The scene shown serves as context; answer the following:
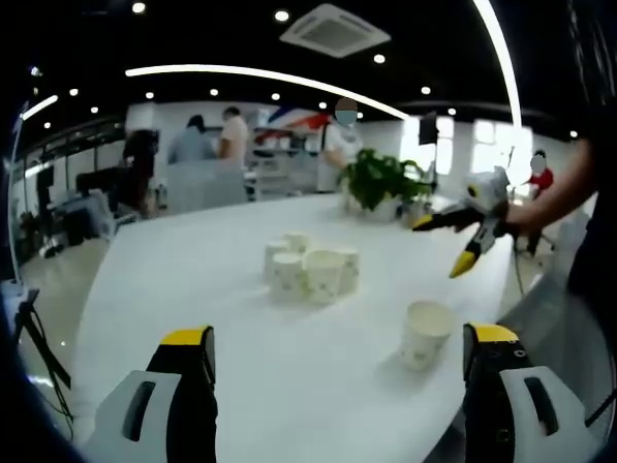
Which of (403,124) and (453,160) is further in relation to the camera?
(403,124)

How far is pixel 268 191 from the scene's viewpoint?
265.8 cm

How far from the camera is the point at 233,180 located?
1.204 m

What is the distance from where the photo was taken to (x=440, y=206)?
1.373 m

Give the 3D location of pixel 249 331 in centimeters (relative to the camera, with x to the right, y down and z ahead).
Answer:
(-10.1, 16.2, 32.8)

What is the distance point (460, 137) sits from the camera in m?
3.928

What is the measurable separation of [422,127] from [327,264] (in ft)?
8.040

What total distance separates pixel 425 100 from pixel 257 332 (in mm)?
5390

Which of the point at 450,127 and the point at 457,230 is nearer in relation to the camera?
the point at 457,230

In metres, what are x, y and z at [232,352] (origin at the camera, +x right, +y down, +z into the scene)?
(-0.119, 0.179, 0.278)

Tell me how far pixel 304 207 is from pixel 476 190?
3.097ft

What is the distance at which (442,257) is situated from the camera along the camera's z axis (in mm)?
582

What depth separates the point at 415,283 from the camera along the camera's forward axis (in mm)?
457

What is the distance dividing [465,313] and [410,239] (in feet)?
1.401

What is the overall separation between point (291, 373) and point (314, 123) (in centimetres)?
579.0

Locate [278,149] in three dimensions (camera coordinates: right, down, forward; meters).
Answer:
(-0.760, -1.988, 5.066)

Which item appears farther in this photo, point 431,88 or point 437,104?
point 437,104

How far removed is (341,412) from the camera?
0.624ft

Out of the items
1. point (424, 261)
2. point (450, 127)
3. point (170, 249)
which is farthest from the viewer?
point (450, 127)

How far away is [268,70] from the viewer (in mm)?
3078

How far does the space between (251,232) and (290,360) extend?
1.862 feet

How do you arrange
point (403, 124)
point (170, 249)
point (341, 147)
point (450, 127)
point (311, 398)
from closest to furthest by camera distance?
point (311, 398)
point (170, 249)
point (341, 147)
point (450, 127)
point (403, 124)

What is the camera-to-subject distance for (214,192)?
1.137 metres
